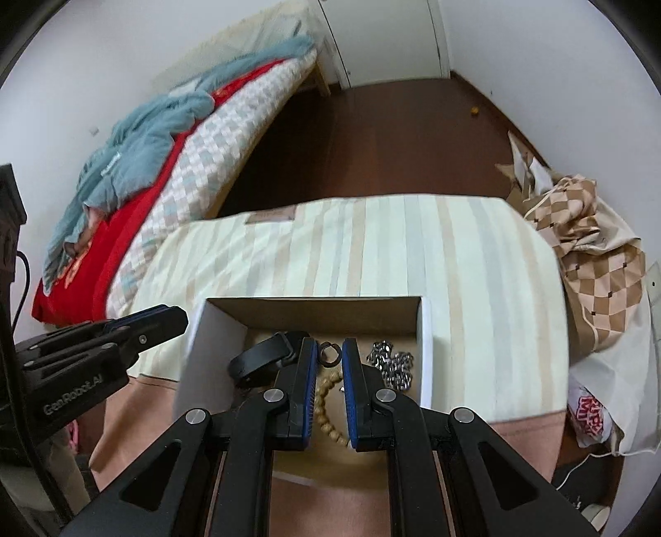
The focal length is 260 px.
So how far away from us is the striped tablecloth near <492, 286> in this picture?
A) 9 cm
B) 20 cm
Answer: B
